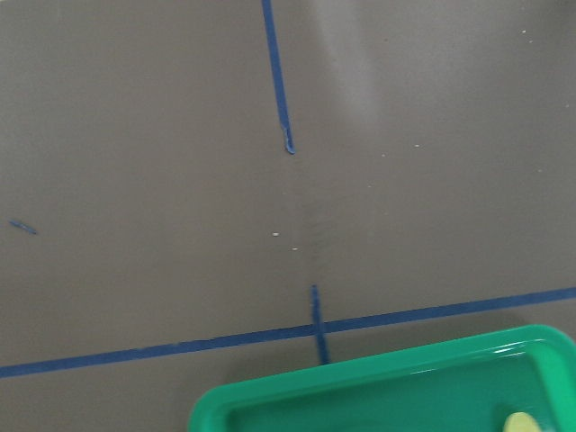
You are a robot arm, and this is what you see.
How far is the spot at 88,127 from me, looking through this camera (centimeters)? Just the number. 42.5
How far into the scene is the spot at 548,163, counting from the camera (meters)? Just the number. 0.404
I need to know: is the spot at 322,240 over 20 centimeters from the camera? yes
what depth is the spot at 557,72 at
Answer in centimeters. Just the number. 41.9
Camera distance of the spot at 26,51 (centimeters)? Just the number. 44.2
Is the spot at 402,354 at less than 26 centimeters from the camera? no
